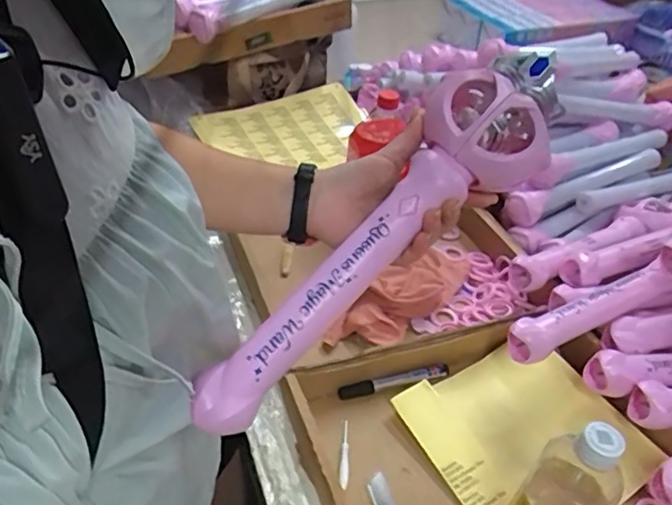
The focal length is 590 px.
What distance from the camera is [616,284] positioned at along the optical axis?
69.2 centimetres

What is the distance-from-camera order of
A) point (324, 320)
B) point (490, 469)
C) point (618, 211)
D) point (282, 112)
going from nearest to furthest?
point (324, 320) < point (490, 469) < point (618, 211) < point (282, 112)

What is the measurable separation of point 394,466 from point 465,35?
104.6 cm

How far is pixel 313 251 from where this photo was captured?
31.10 inches

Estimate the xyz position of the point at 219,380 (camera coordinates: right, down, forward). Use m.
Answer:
(-0.083, 0.091, 0.415)

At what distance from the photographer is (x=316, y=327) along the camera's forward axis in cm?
41.8

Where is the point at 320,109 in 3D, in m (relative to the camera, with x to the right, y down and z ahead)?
(-0.028, -0.260, 1.065)

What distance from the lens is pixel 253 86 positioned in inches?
42.25

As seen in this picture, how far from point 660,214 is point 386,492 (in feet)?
1.896

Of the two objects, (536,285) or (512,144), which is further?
(536,285)

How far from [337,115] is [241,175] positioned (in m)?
0.618

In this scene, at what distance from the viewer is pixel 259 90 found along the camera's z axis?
1.084 meters

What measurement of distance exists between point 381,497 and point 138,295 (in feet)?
1.276

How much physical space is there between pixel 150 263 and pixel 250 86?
0.828 metres

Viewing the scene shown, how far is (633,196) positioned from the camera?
2.864 ft

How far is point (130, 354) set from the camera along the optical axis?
0.298 metres

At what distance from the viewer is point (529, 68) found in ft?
1.439

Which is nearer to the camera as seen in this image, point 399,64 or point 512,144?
point 512,144

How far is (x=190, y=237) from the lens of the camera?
32.6cm

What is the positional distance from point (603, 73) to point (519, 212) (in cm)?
38.2

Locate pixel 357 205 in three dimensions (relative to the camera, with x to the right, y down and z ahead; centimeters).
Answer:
(1.7, -3.7, 45.5)

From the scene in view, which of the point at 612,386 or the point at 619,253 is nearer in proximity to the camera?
the point at 612,386

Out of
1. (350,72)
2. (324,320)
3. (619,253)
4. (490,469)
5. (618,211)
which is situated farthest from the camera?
(350,72)
